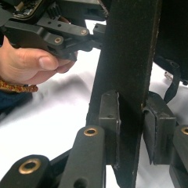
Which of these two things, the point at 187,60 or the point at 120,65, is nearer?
the point at 120,65

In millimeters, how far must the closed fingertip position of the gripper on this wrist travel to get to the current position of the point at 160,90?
91

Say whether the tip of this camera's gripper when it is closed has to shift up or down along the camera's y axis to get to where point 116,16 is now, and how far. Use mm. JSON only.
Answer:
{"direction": "up", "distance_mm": 52}

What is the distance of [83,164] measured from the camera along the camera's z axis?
0.169 feet

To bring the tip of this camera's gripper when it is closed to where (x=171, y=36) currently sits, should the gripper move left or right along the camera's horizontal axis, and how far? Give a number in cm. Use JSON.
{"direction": "right", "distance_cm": 3.8}

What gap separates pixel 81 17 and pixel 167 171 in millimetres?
171

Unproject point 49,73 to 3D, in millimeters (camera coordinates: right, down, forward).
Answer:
(-61, -29, 245)

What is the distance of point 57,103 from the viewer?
26.2 cm

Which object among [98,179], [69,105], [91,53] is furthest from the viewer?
[91,53]

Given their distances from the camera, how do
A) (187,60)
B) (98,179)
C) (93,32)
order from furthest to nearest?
1. (93,32)
2. (187,60)
3. (98,179)

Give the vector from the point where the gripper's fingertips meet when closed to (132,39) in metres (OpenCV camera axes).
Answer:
(-0.003, -0.035, -0.023)

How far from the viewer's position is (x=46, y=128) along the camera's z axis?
0.770 feet

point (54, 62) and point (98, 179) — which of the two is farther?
point (54, 62)

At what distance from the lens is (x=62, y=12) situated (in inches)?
7.33

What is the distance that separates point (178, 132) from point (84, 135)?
0.120 feet

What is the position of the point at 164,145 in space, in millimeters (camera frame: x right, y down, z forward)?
(30, 22, 69)

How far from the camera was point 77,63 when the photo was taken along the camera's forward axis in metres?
0.32

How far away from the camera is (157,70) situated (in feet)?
0.68

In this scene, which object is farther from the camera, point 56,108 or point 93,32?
point 56,108

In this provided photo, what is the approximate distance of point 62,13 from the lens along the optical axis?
0.19 meters

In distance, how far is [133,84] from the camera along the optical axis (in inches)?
3.44

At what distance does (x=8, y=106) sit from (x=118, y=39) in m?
0.28

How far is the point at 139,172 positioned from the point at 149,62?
0.332 ft

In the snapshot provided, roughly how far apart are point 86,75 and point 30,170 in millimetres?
225

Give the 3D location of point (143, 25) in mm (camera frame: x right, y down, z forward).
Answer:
(25, -34, 82)

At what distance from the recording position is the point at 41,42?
156 mm

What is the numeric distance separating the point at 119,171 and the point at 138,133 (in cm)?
2.7
